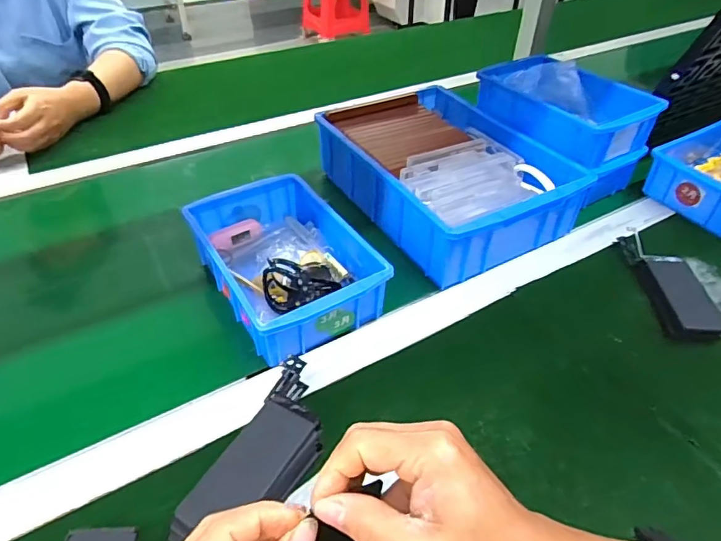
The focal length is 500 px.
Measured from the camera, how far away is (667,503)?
36.4cm

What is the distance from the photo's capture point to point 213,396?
42.6cm

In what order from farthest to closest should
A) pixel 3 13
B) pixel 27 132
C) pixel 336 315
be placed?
pixel 3 13 > pixel 27 132 > pixel 336 315

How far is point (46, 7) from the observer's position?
84.5 centimetres

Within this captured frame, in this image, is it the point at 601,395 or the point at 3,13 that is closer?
the point at 601,395

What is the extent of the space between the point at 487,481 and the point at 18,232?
1.928 feet

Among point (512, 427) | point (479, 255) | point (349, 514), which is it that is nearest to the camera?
point (349, 514)

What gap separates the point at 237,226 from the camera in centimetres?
54.6

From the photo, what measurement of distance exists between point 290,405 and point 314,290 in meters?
0.115

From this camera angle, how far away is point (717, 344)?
0.482m

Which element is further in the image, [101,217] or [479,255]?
[101,217]

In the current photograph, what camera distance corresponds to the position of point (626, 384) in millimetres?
437

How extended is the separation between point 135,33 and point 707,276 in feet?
3.091

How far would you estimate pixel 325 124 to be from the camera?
612 millimetres

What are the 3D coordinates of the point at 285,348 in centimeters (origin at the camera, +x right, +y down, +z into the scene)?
(-6.4, 6.6, 42.9)

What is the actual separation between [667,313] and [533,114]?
0.868 feet

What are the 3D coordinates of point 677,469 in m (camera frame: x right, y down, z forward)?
(0.238, 0.149, 0.376)

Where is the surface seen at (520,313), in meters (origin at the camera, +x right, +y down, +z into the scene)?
(0.158, 0.042, 0.490)

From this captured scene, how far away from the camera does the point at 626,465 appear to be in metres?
0.372

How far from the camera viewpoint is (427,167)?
0.538 meters

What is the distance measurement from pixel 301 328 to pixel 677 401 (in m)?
0.323

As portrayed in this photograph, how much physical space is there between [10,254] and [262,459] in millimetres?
405

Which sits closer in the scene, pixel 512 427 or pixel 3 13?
pixel 512 427
